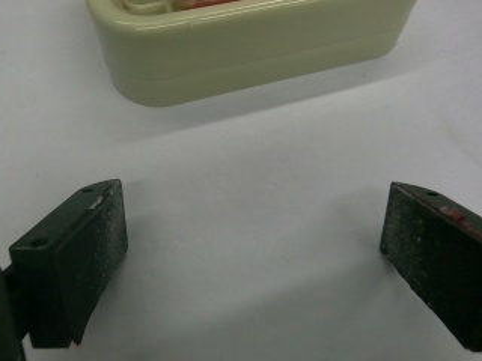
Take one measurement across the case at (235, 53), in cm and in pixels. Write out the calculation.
Real span ≈ 10.9 cm
Opposite edges: (104, 53), (386, 53)
Span in pixels = 386 - 104 = 282 px
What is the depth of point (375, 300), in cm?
9.6
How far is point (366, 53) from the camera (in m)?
0.129
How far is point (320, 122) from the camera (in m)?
0.121
